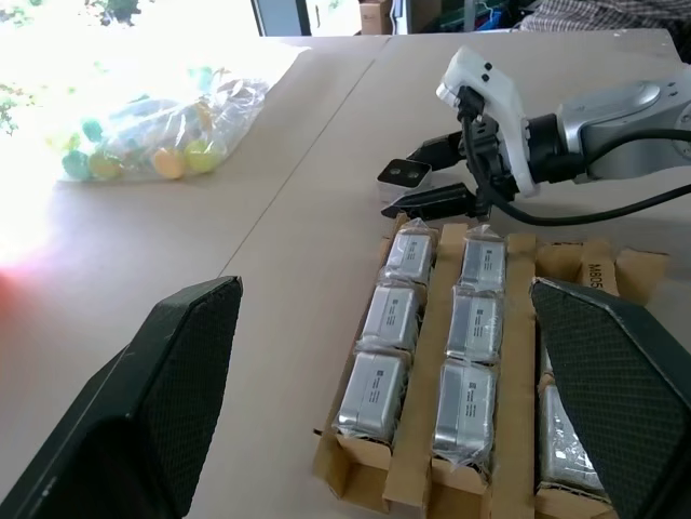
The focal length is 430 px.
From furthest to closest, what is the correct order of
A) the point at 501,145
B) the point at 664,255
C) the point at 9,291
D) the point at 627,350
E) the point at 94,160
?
the point at 94,160, the point at 9,291, the point at 501,145, the point at 664,255, the point at 627,350

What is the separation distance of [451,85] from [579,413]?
250 millimetres

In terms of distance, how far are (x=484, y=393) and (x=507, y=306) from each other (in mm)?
64

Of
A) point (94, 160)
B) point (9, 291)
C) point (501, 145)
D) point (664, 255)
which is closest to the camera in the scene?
point (664, 255)

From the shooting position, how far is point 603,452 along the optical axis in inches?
2.90

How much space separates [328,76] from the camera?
61.0cm

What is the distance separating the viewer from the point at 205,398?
0.250ft

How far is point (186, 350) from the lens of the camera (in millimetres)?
70

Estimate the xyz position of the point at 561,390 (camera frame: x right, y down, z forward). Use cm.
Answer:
(4.5, 2.7, 8.8)

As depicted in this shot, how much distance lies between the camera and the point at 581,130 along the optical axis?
27.8 cm

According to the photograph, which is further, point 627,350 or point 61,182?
point 61,182

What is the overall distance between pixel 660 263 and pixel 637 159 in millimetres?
77

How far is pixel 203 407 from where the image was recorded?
7.5 centimetres

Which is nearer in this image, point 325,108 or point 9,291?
point 9,291

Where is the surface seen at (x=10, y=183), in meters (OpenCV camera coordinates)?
(-0.438, -0.104, 0.543)

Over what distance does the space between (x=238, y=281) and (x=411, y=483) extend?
15.0 centimetres

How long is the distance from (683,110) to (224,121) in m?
0.444

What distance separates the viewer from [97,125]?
49.3 cm

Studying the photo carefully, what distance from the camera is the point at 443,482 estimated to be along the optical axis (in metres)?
0.206

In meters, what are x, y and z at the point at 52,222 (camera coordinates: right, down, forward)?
(-0.326, -0.045, 0.462)

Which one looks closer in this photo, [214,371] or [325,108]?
[214,371]

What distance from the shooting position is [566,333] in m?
0.086

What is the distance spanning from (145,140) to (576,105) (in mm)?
438
